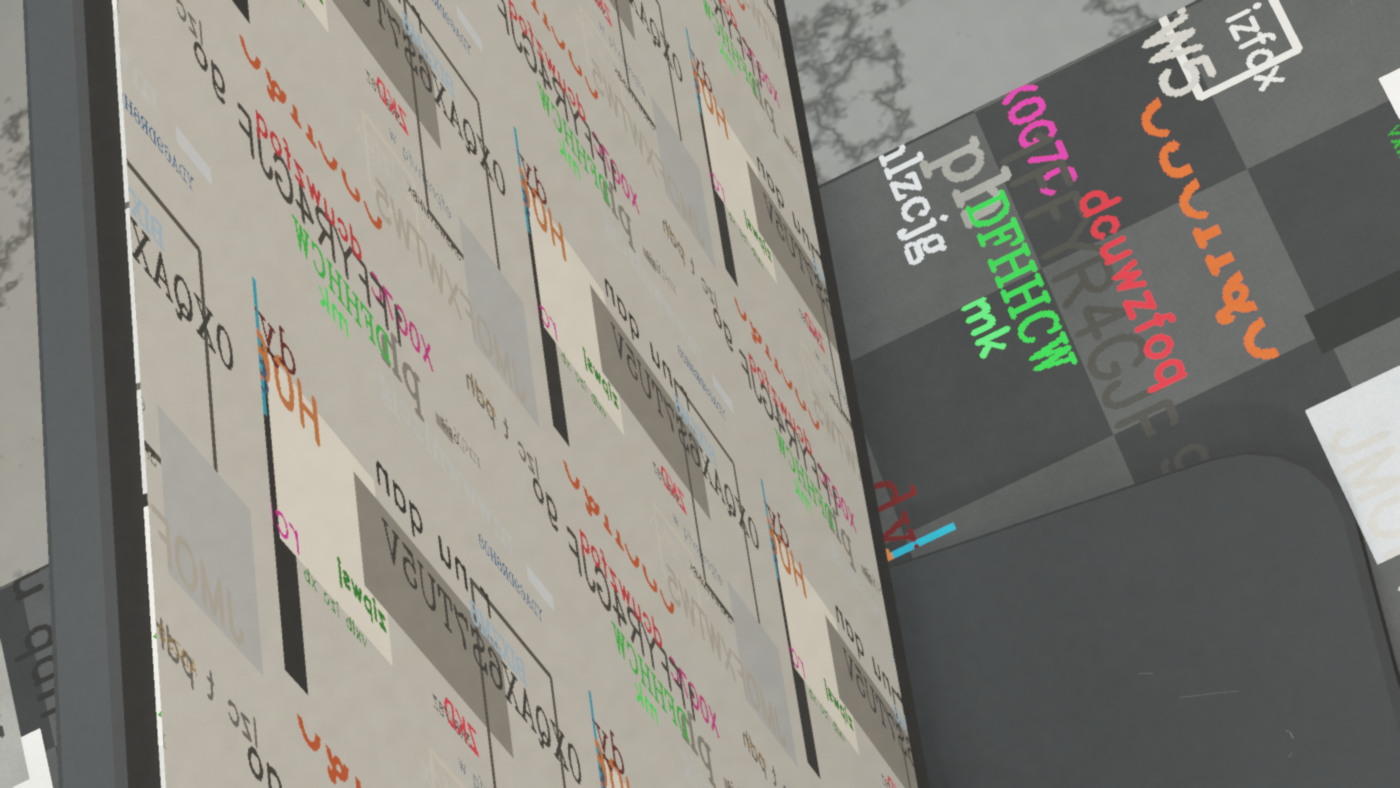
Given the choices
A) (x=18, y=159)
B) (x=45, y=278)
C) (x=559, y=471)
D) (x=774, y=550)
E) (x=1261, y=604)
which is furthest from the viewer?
(x=18, y=159)

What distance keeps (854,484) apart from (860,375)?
0.134 meters

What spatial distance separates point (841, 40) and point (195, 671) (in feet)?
5.978

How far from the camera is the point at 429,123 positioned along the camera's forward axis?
0.665 metres

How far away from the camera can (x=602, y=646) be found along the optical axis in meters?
0.660

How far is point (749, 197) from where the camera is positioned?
861 millimetres

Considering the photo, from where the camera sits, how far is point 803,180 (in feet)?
3.008

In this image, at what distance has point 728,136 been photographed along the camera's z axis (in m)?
0.862

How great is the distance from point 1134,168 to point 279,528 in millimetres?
485

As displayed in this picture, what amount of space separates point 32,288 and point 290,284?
1.877 metres

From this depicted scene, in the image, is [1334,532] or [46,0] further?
[1334,532]

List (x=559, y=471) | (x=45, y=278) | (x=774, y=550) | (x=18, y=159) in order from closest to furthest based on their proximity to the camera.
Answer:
1. (x=45, y=278)
2. (x=559, y=471)
3. (x=774, y=550)
4. (x=18, y=159)

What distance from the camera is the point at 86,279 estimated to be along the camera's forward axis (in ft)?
1.682

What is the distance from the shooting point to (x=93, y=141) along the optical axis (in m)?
0.527

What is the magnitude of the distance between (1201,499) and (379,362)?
1.190ft

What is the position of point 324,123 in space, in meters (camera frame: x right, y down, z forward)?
(-0.051, -0.037, 0.614)

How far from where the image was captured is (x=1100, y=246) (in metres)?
0.992

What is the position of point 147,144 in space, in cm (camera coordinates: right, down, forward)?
(-6.6, -3.0, 54.3)

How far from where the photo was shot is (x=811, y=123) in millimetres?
2283

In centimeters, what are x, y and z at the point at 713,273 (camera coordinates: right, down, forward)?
(0.2, -2.2, 81.1)

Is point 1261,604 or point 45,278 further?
point 1261,604

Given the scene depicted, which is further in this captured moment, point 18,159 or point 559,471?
point 18,159

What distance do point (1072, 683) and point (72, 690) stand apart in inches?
18.27
